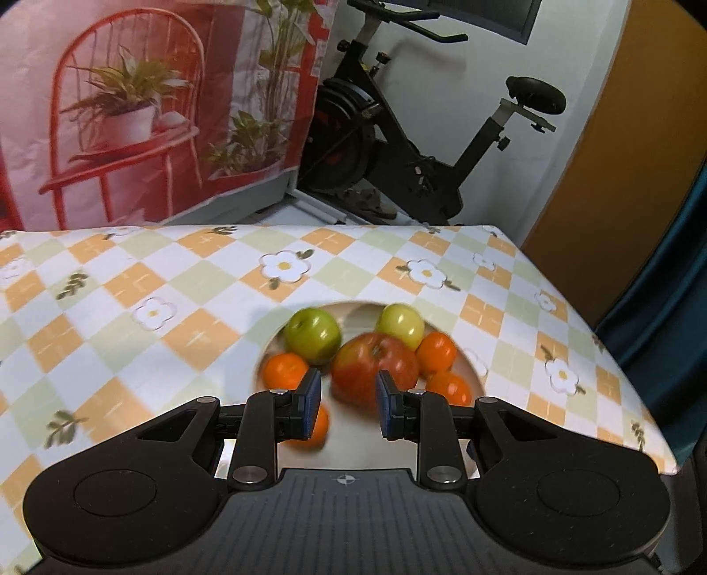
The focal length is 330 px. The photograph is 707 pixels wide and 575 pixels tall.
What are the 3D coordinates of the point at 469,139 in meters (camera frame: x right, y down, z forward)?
(0.505, -0.655, 1.182)

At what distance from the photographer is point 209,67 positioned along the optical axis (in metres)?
0.640

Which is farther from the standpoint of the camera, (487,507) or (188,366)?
(188,366)

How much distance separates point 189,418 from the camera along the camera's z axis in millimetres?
88

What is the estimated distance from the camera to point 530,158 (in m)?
1.099

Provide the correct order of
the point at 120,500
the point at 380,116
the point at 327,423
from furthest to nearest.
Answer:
the point at 380,116
the point at 327,423
the point at 120,500

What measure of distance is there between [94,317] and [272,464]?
30.2cm

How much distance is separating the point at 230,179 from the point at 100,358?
87.7 centimetres

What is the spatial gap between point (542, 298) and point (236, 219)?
1008mm

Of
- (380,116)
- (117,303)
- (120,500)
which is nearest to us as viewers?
(120,500)

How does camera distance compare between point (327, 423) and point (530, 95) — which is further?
point (530, 95)

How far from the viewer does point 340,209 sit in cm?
137.6

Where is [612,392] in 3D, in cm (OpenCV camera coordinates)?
(36.3, 12.7, 32.9)

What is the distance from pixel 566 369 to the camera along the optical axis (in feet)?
1.126

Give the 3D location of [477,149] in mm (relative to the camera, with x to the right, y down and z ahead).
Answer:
(437, -499, 960)

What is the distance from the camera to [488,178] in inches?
48.89

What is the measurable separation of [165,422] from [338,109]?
1278 mm

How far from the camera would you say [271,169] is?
1.110 m

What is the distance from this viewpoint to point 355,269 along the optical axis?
0.395 meters

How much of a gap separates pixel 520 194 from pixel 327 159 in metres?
0.822

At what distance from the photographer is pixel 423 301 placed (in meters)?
0.378

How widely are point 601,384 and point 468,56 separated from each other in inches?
50.11

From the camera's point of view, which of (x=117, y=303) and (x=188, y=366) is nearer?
(x=188, y=366)
